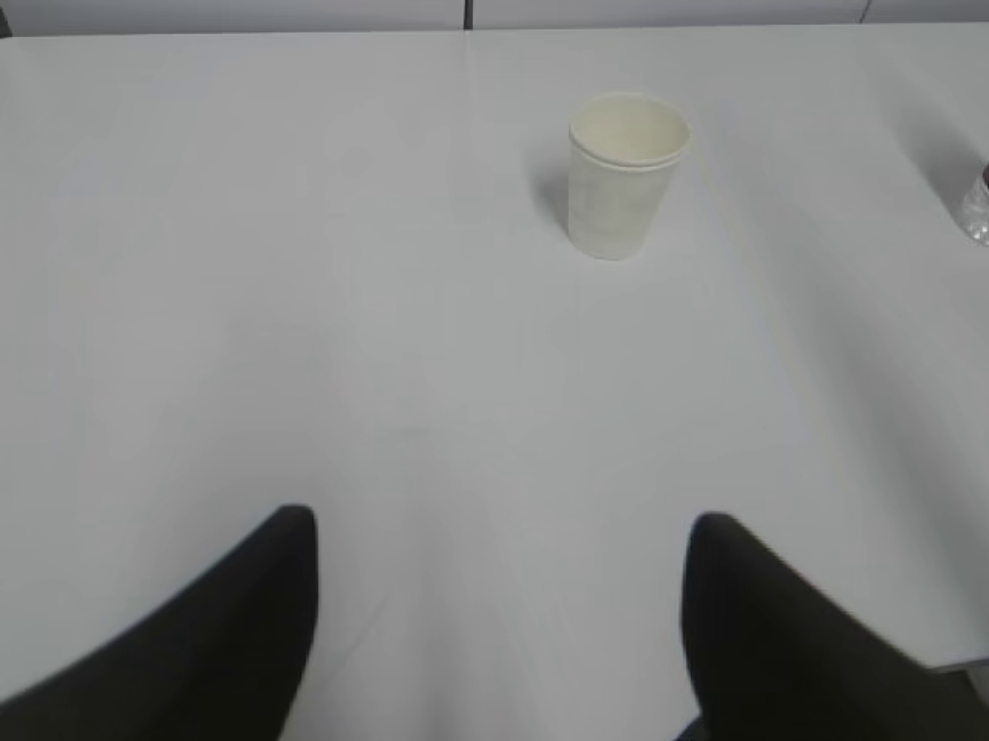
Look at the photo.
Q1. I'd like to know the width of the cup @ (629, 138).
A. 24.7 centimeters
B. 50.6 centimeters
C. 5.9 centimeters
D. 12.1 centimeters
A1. C

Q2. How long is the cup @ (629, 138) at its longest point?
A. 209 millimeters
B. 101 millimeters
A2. B

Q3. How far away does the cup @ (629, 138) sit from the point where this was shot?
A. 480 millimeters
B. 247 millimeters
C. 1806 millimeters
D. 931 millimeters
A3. A

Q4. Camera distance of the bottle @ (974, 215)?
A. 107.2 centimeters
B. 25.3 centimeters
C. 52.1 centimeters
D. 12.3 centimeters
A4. C

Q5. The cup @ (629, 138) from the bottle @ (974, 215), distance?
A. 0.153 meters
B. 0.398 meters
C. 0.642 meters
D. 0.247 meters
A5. D

